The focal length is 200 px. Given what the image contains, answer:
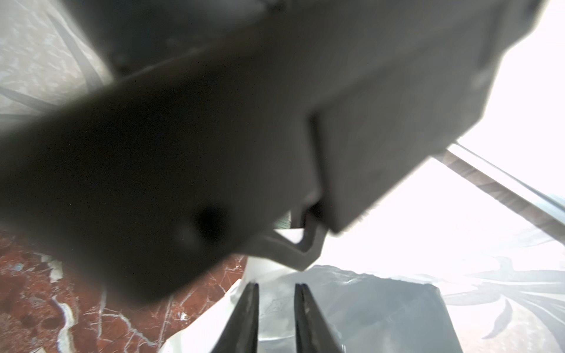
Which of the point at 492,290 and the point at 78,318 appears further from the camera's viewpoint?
the point at 492,290

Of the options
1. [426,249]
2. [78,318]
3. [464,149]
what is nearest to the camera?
[78,318]

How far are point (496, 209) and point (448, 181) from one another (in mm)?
85

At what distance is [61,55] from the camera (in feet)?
1.175

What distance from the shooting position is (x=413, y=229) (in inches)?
18.19

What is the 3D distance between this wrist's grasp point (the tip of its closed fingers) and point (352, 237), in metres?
0.510

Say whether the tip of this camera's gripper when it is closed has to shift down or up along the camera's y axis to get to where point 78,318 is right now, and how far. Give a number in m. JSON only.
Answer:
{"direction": "down", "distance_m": 0.115}

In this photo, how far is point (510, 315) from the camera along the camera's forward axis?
1.274ft

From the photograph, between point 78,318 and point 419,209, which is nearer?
point 78,318

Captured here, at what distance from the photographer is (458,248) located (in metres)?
0.421

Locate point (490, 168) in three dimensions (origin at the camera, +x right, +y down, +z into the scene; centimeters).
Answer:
(38.8, -1.7, 35.9)

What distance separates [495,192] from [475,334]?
28.9 centimetres

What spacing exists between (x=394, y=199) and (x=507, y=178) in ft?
0.601

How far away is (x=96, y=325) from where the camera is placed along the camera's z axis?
25.2 cm

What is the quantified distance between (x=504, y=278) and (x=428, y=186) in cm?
20.3

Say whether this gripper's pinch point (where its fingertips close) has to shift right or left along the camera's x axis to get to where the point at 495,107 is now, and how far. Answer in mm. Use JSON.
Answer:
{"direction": "right", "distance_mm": 384}

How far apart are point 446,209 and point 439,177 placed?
0.215 ft

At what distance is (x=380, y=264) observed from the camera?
0.515 metres

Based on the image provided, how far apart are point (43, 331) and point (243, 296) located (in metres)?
0.317

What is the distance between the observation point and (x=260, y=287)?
223 mm

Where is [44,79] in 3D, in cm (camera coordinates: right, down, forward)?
(-42.1, -16.8, 36.1)

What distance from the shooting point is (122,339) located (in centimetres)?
25.5

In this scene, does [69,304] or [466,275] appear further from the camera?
[466,275]

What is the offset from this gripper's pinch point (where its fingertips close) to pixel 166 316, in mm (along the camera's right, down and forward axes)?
(-163, 140, 198)

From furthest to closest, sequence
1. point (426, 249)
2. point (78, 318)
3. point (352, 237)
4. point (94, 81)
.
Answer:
point (352, 237), point (426, 249), point (94, 81), point (78, 318)

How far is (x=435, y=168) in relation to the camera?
0.425 m

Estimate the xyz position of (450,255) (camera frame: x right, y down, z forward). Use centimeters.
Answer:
(37.9, 15.6, 42.9)
